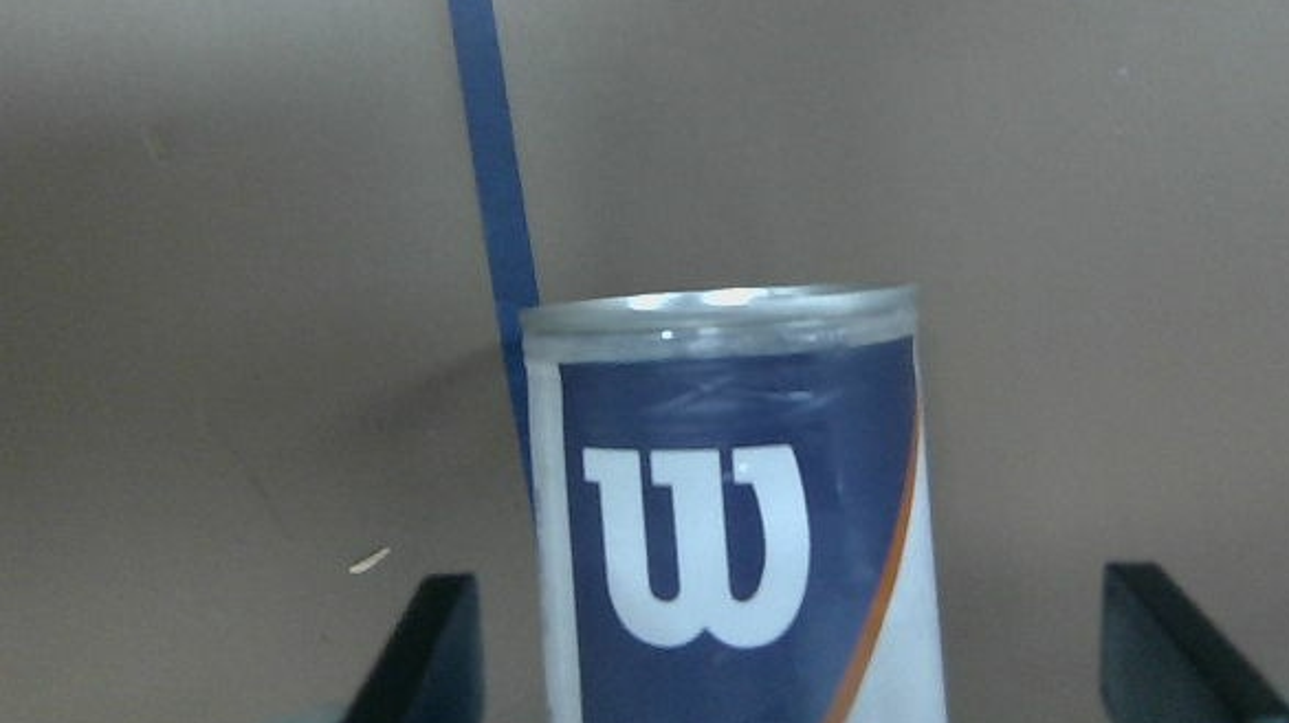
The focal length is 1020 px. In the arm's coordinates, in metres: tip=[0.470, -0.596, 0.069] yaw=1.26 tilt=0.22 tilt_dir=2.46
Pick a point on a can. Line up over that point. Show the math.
Can: at (799, 442)
Where the gripper would land: (750, 529)
Offset right in the image ≈ 0.010 m
Offset up in the image ≈ 0.017 m
Image right, in the arm's axes = (cos(yaw), sin(yaw)) = (cos(1.26), sin(1.26)) = (0.306, 0.952)
Image up, in the arm's axes = (-sin(yaw), cos(yaw)) = (-0.952, 0.306)
Move = offset right · image right + offset up · image up = 0.010 · (0.306, 0.952) + 0.017 · (-0.952, 0.306) = (-0.013, 0.015) m
Target = tip + move = (0.470, -0.596) + (-0.013, 0.015) = (0.457, -0.581) m
Length of the move = √((-0.013)² + 0.015²) = 0.01985 m
Already lined up (within 0.02 m)? 0.01985 < 0.02, so yes
